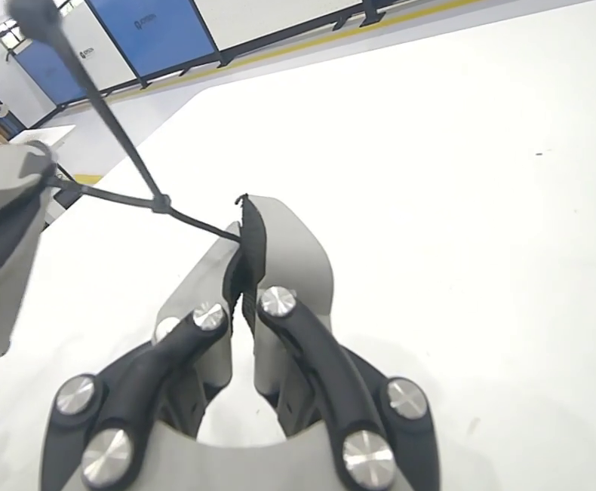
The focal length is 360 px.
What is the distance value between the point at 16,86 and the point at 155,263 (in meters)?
5.060

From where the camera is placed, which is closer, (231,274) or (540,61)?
(231,274)

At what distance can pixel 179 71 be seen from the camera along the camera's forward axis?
3.029 meters

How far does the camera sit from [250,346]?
0.220 metres

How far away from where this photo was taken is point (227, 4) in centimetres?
235.1

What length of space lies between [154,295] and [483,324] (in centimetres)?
23.5

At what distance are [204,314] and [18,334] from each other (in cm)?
35.5

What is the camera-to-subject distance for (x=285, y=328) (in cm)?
8.2

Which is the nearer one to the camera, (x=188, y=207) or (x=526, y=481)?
(x=526, y=481)

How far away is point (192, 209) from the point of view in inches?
13.93

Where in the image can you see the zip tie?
(162, 202)

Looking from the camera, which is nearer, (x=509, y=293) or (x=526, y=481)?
(x=526, y=481)

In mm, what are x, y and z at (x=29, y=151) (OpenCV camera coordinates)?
(-67, -24, 75)

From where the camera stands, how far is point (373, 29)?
2.002 metres

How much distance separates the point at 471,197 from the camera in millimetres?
239

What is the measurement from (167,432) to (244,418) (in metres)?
0.137

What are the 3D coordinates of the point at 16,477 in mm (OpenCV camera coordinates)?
(-184, 153, 205)

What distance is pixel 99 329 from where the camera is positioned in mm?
276
